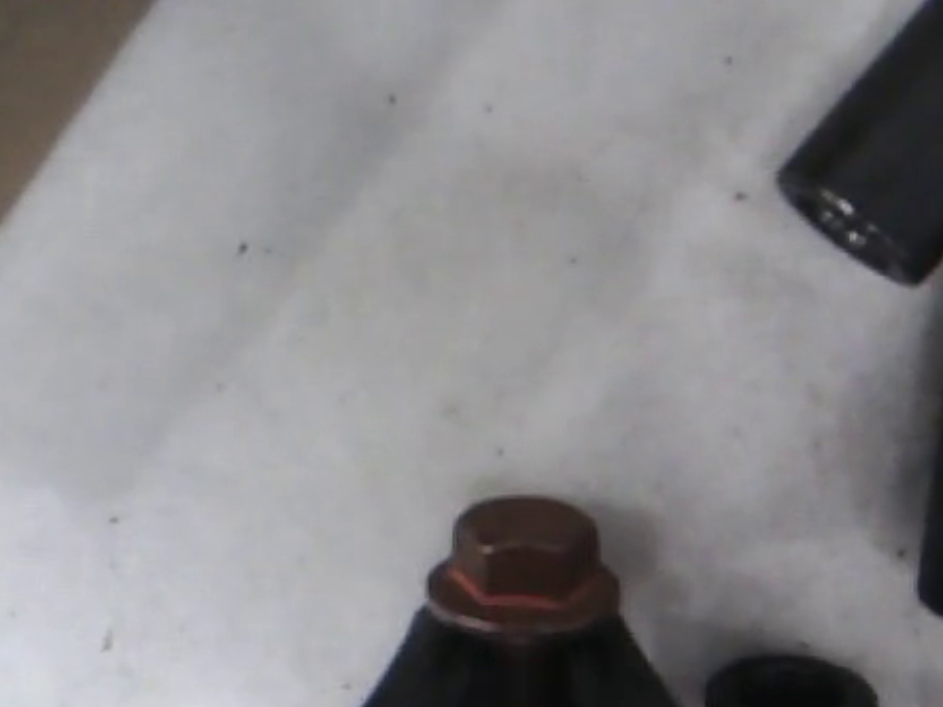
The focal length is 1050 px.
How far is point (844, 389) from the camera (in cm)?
11.6
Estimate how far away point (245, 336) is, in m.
0.118
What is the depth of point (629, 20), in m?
0.110
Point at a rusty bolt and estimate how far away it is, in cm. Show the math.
Location: (525, 576)
Edge pixels: (438, 567), (604, 567)
Span in the image = 604 - 438 = 166 px
True span: about 1.7 cm
Distance from the camera = focal length * true span / span in the image = 1050 * 1.7 / 166 = 10.8 cm
